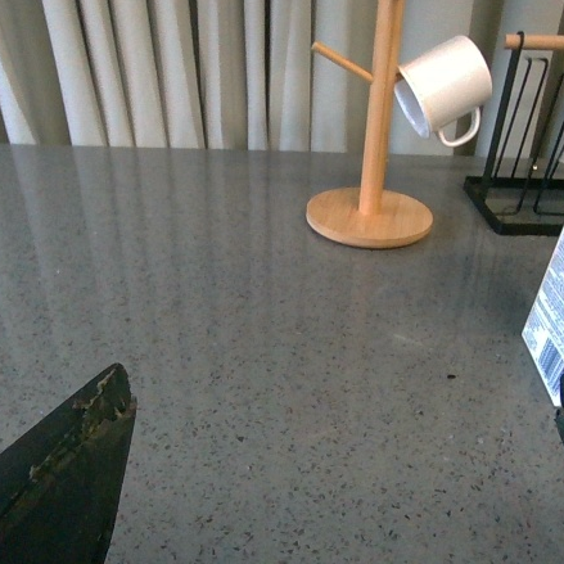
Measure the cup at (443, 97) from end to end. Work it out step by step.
True size: about 8.4 cm
Endpoints: (407, 116), (490, 75)
Size in pixels = sqrt((490 - 407)^2 + (116 - 75)^2) = 93 px
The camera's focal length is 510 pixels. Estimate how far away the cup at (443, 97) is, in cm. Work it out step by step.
Distance = focal length * true size / size in pixels = 510 * 8.4 / 93 = 46.1 cm
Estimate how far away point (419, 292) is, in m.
0.418
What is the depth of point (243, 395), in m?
0.309
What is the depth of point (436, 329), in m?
0.373
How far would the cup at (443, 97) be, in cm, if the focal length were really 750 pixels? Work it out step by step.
Distance = focal length * true size / size in pixels = 750 * 8.4 / 93 = 67.7 cm
